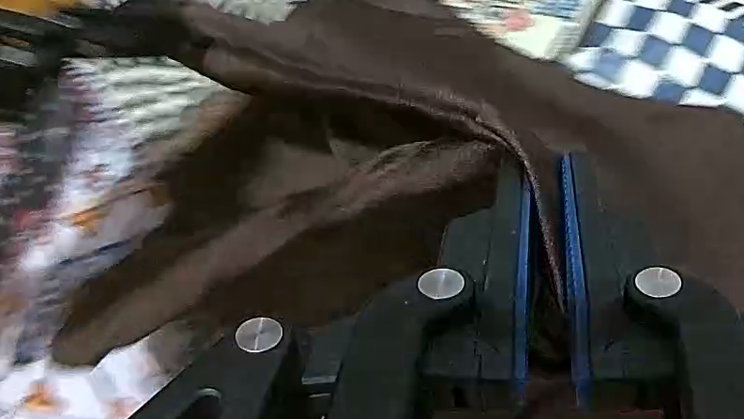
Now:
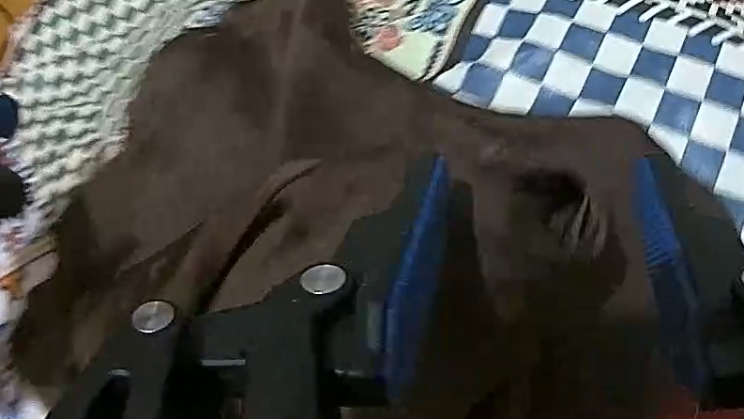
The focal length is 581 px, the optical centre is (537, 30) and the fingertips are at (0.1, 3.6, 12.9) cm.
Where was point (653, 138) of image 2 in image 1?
out of view
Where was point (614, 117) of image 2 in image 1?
[722, 107]
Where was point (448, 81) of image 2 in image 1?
[575, 62]
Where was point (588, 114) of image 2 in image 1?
[699, 102]
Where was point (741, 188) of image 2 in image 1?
out of view
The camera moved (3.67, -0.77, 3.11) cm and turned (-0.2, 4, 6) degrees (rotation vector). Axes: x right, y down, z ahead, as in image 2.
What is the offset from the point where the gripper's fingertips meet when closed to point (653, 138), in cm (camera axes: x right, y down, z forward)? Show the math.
Match in image 1: out of view, so can't triangulate
Estimated depth ≈ 19.4 cm
Right of the camera ≈ 4.0 cm
Down from the camera ≈ 3.7 cm
From the fingertips = (right, down, depth) − fingertips = (4.0, 3.7, 19.4) − (0.1, 3.6, 12.9) = (3.9, 0.1, 6.5) cm
Between the fingers? no
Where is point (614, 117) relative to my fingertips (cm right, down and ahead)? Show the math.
Match in image 1: (722, 107)
Lens distortion: too large to triangulate
Estimated depth ≈ 20.0 cm
Right of the camera = (x − centre x) × depth / focal length = (614 − 537) × 20.0 / 581 = 2.7 cm
Down from the camera = (y − centre y) × depth / focal length = (117 − 30) × 20.0 / 581 = 3.0 cm
From the fingertips = (right, down, depth) − fingertips = (2.7, 3.0, 20.0) − (0.1, 3.6, 12.9) = (2.6, -0.6, 7.1) cm
Between the fingers? no
